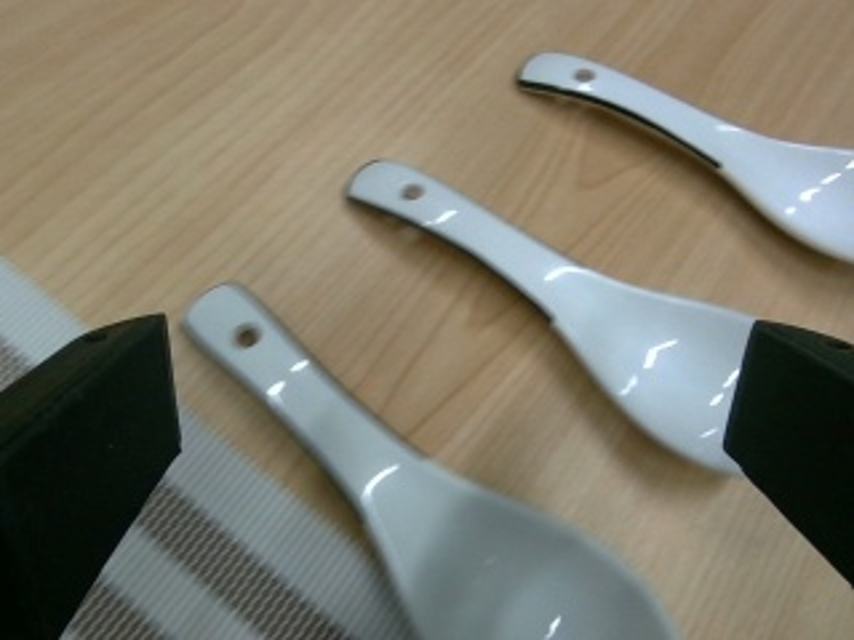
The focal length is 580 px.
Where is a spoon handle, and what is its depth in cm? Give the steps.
Position in the image: (233, 329)
Opposite edges: (204, 297), (380, 473)
Apparent span = sqrt((380 - 204)**2 + (473 - 297)**2) = 249 px
True span ~ 6.3 cm
Depth = focal length * true span / apparent span = 580 * 6.3 / 249 = 14.7 cm
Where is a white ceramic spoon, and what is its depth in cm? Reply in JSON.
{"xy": [497, 574], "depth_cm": 12.4}
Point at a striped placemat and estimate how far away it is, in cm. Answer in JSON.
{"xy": [230, 566], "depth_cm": 12.9}
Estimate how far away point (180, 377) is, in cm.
14.5
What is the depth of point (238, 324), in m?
0.146
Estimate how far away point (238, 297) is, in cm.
14.9
